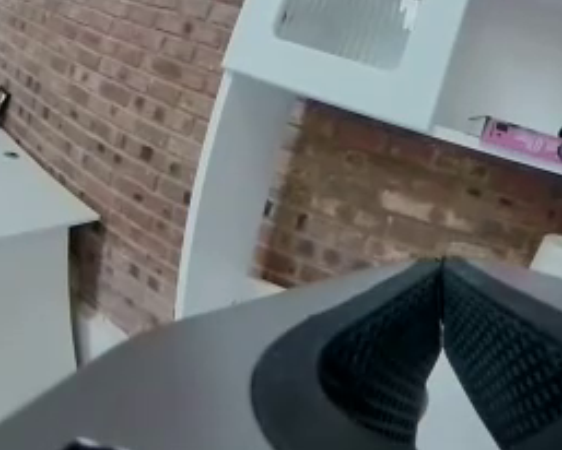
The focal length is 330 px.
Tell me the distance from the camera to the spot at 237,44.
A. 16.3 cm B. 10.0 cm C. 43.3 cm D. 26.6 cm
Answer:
C
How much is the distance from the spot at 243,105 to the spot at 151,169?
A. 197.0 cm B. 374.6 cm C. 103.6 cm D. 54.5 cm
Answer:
D
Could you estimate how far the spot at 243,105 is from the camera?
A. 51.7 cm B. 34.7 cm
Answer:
A
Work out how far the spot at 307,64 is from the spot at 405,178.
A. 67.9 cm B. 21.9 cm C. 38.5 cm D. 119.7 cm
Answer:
C
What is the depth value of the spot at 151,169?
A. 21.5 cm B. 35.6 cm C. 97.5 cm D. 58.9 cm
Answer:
C
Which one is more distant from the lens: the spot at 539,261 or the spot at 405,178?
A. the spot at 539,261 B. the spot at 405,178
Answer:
B
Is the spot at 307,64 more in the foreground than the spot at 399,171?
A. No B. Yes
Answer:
B
